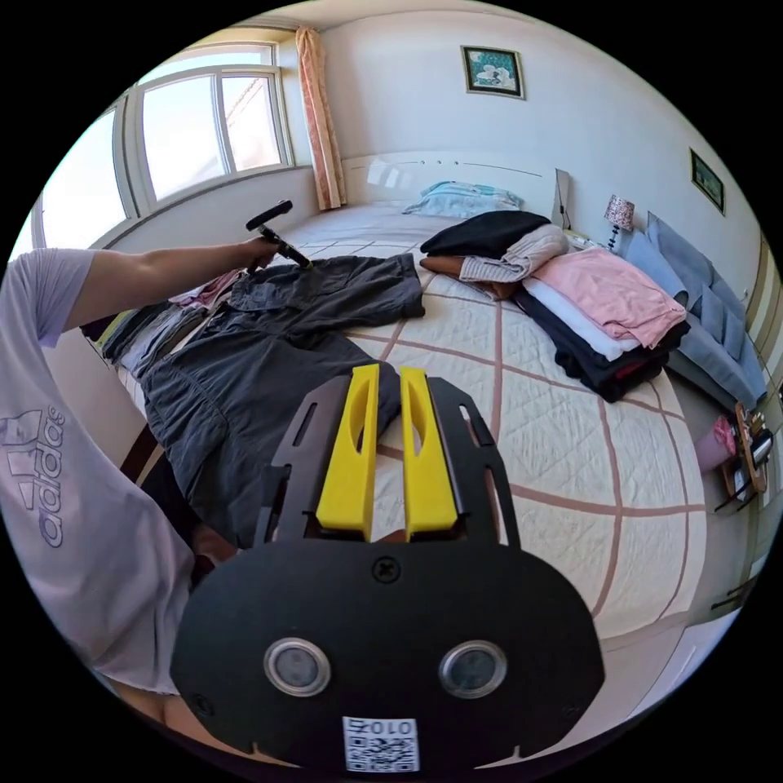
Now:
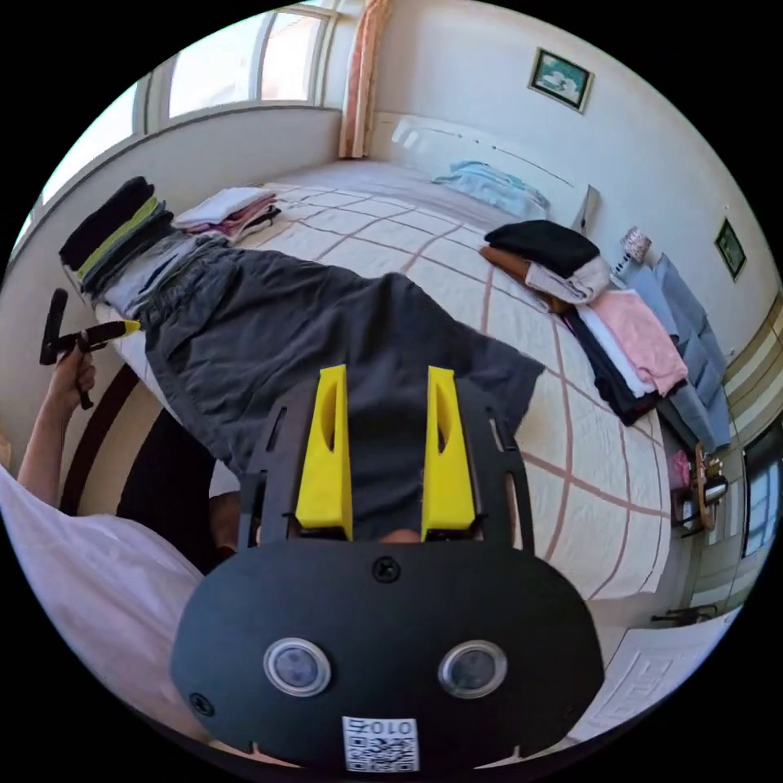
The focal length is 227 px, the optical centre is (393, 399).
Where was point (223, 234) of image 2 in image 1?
[202, 304]
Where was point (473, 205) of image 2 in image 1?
[439, 224]
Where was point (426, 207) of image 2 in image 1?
[384, 238]
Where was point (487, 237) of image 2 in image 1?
[423, 248]
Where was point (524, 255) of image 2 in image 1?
[460, 252]
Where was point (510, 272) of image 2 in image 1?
[449, 273]
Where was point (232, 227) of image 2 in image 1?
[208, 297]
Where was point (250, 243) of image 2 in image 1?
hidden
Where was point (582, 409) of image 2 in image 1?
[529, 395]
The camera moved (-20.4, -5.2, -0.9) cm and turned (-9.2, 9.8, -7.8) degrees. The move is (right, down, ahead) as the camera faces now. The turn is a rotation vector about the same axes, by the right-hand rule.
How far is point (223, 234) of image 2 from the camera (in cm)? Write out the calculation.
Same point in image 1: (202, 304)
Lens distortion: too large to triangulate
Estimated depth: about 38.1 cm
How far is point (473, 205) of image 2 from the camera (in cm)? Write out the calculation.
Same point in image 1: (439, 224)
Lens distortion: too large to triangulate
Estimated depth: about 91.5 cm
